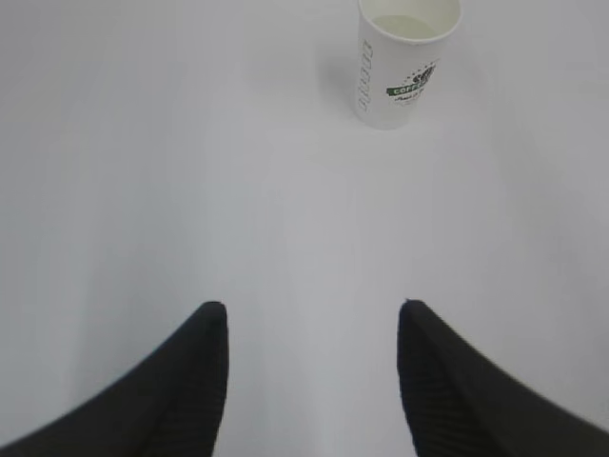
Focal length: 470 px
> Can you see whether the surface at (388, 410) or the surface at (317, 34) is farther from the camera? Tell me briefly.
Probably the surface at (317, 34).
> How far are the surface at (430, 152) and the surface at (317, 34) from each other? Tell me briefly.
Close to 19.7 cm.
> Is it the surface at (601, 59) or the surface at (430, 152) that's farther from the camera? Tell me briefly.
the surface at (601, 59)
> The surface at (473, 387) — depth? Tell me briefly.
Its depth is about 7.9 cm.
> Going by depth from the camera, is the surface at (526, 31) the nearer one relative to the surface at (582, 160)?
no
